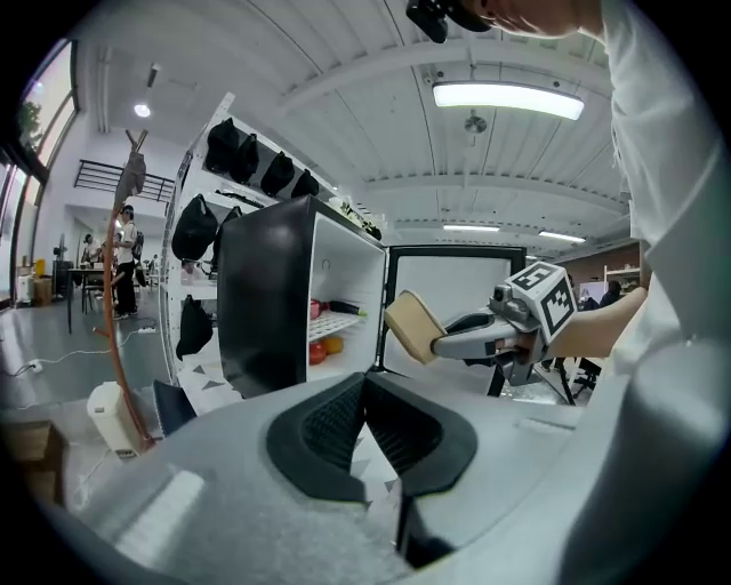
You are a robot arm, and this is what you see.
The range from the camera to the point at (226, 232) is 0.376 m.
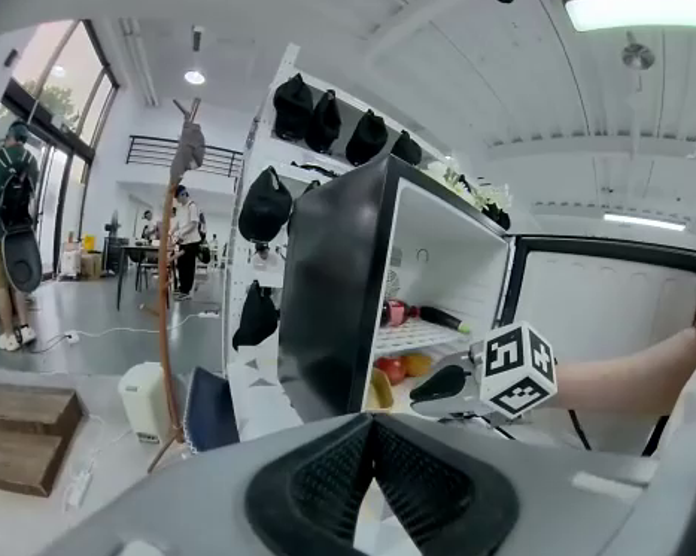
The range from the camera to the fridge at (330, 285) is 0.340 m.
